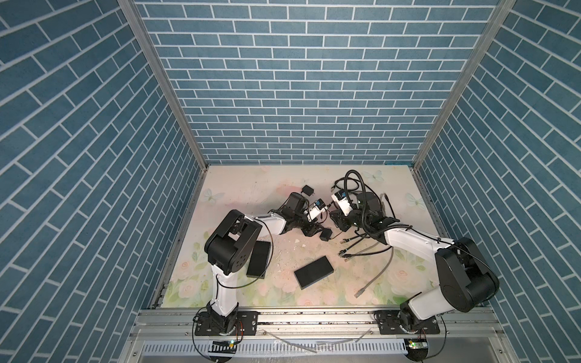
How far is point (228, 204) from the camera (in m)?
1.077
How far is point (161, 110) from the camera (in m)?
0.913
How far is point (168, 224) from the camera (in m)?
0.950
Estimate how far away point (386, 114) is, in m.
1.041
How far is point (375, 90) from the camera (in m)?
0.949
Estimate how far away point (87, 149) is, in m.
0.585
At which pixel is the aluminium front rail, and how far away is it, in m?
(323, 323), 0.761 m
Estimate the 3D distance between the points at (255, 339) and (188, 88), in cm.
99.2
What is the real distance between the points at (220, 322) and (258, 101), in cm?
83.8
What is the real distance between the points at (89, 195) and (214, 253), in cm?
38.8
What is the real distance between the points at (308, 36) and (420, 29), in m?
0.392
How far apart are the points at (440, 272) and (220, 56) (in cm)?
97.7
